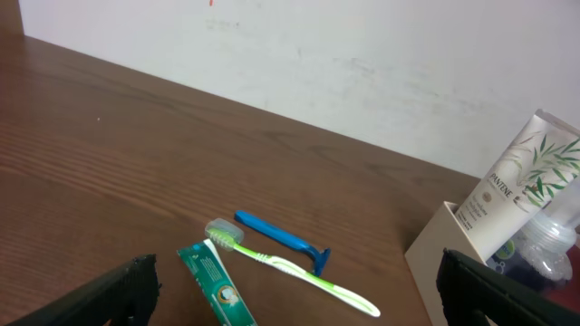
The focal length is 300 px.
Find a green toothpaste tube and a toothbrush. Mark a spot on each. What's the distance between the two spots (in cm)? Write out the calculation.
Green toothpaste tube: pixel (200, 257), depth ≈ 27.0 cm
Toothbrush: pixel (220, 236), depth ≈ 29.6 cm
Offset across the image ≈ 1.8 cm
Depth offset = 29.6 - 27.0 = 2.6 cm
Total distance = √(offset across the image² + depth offset²) = √(1.8² + 2.6²) = 3.2 cm
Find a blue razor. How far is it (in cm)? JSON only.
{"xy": [246, 218], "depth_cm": 32.9}
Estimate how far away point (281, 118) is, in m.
0.608
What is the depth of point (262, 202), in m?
0.375
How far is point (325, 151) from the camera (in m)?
0.543
